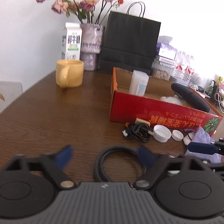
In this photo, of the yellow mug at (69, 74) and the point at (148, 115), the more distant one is the yellow mug at (69, 74).
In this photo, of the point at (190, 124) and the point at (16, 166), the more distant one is the point at (190, 124).
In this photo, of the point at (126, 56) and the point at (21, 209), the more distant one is the point at (126, 56).
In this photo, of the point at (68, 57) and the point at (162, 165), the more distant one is the point at (68, 57).
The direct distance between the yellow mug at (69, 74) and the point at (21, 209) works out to 391 millimetres.
